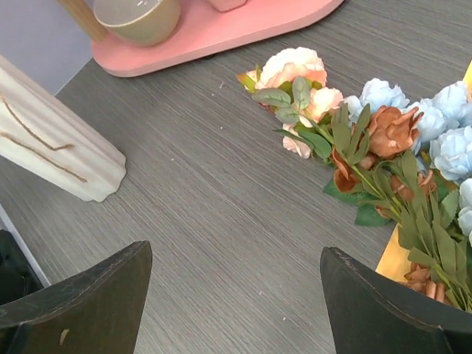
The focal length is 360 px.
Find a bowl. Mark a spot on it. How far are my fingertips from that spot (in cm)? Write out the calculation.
Where the fingertips would meet: at (233, 255), depth ≈ 14.9 cm
Bowl: at (142, 19), depth ≈ 42.9 cm
Ahead = object depth − fingertip depth = 42.9 − 14.9 = 28.0 cm
Right of the fingertips ≈ -11.5 cm
Down from the fingertips ≈ -25.0 cm
Distance = √(ahead² + right² + down²) = √(28.0² + (-11.5)² + (-25.0)²) = 39.3 cm
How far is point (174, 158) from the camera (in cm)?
45.2
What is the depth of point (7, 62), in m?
0.318
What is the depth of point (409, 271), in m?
0.316
